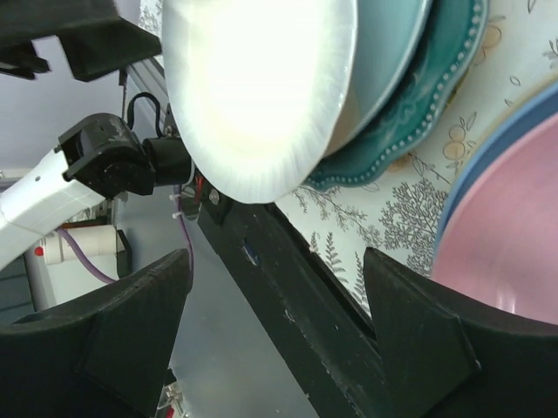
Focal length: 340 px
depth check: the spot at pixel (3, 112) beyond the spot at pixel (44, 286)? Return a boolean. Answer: False
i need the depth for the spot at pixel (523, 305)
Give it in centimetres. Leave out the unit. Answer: 15.3
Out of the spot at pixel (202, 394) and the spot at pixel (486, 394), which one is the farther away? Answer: spot at pixel (202, 394)
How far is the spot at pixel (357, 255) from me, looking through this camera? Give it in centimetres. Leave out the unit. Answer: 27.0
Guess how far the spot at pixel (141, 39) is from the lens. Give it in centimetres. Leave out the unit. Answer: 26.4
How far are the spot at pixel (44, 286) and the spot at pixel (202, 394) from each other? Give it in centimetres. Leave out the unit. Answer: 216.8
